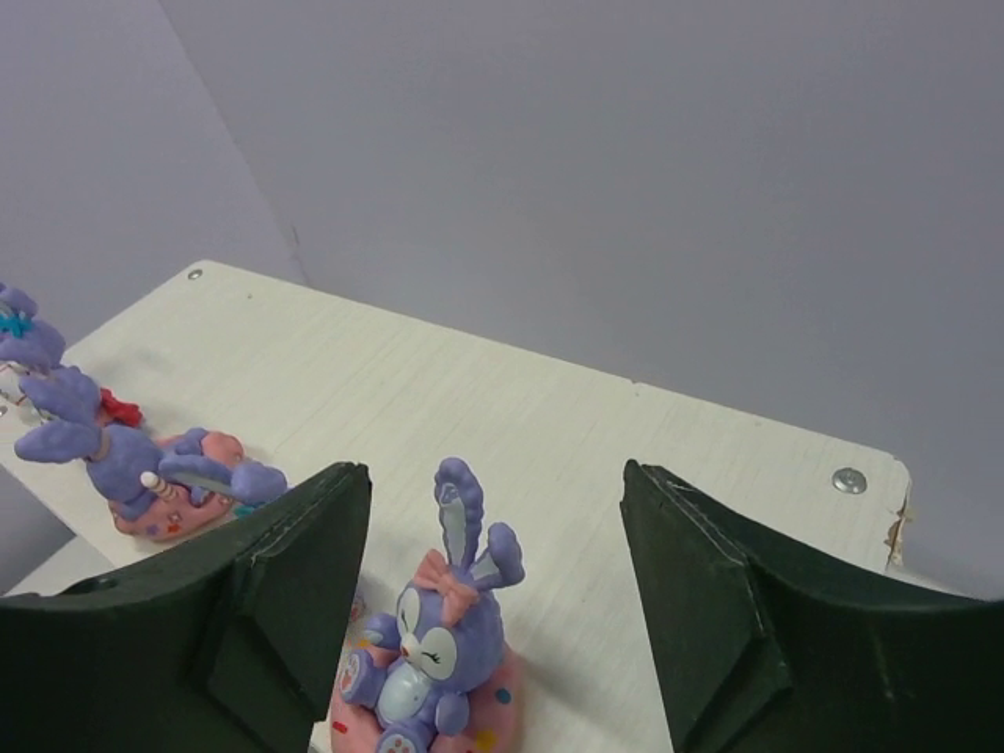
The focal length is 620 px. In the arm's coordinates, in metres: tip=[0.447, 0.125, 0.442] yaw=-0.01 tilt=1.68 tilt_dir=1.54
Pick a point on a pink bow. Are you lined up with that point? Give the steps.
Pink bow: at (433, 576)
Where the gripper would land, going straight down: (542, 628)
Error right in the picture ≈ -0.025 m
Error up in the picture ≈ -0.006 m, after correcting for the viewing angle (in raw pixels, the point is above the landing spot)
Picture right, in the arm's axes = (cos(yaw), sin(yaw)) = (cos(-0.01), sin(-0.01)) = (1.000, -0.010)
Picture up, in the arm's axes = (-sin(yaw), cos(yaw)) = (0.010, 1.000)
Move = error right × picture right + error up × picture up = -0.025 × (1.000, -0.010) + (-0.006) × (0.010, 1.000) = (-0.025, -0.006) m
Goal = tip + move = (0.447, 0.125) + (-0.025, -0.006) = (0.422, 0.119) m
Distance to move = √((-0.025)² + (-0.006)²) = 0.026 m
Lined up (within 0.02 m)? 0.026 ≥ 0.02, so no
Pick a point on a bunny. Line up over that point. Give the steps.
Bunny: at (447, 636)
Where the gripper would land, going straight down: (542, 628)
Error right in the picture ≈ -0.022 m
Error up in the picture ≈ -0.021 m
Picture right, in the arm's axes = (cos(yaw), sin(yaw)) = (cos(-0.01), sin(-0.01)) = (1.000, -0.010)
Picture up, in the arm's axes = (-sin(yaw), cos(yaw)) = (0.010, 1.000)
Move = error right × picture right + error up × picture up = -0.022 × (1.000, -0.010) + (-0.021) × (0.010, 1.000) = (-0.022, -0.021) m
Goal = tip + move = (0.447, 0.125) + (-0.022, -0.021) = (0.425, 0.104) m
Distance to move = √((-0.022)² + (-0.021)²) = 0.030 m
Already lined up (within 0.02 m)? 0.030 ≥ 0.02, so no
